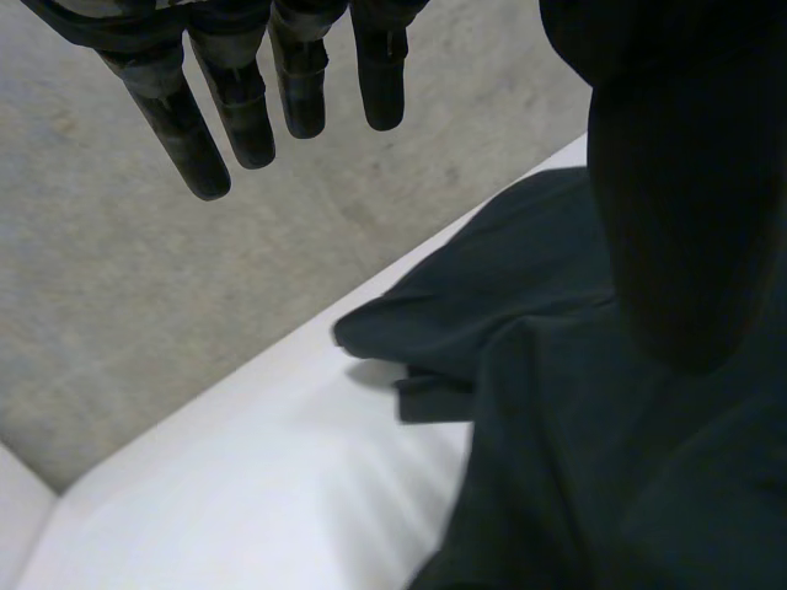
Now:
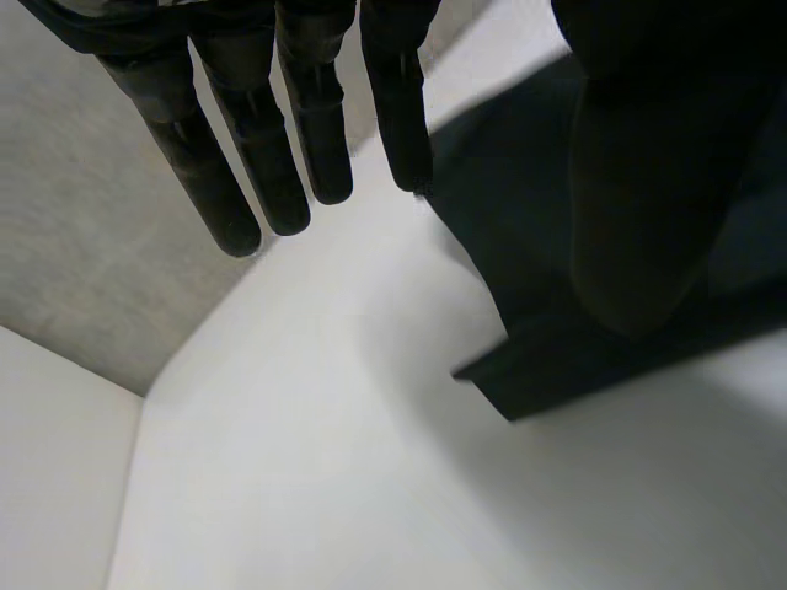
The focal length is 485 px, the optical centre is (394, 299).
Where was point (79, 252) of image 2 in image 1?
[55, 360]
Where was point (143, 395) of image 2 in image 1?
[60, 494]
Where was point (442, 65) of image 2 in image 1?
[375, 280]
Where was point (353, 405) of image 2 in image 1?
[233, 520]
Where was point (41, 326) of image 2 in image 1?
out of view
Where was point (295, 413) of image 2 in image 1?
[190, 522]
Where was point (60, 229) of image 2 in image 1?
[48, 340]
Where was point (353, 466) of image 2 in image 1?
[218, 563]
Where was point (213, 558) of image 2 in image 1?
out of view
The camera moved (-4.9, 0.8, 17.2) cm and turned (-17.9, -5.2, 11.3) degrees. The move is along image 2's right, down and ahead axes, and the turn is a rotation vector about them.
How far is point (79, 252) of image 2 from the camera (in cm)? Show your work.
Match in image 1: (55, 360)
Lens distortion: small
Corrected for the turn = (55, 360) rotated by (17.9, 5.2, -11.3) degrees = (122, 266)
Parallax in x = 122 - 79 = 43 px
Pixels from centre = 122 - 394 = -272 px
Depth = (focal length * move right - pixels from centre * move ahead) / parallax = (485 * (-4.9) - (-272) * 17.2) / 43 = (-2376.5 - (-4678.4)) / 43 = 2301.9 / 43 = 53.5 cm
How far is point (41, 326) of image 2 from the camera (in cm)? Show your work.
Match in image 1: out of view, so can't triangulate
Depth ~ 55.5 cm
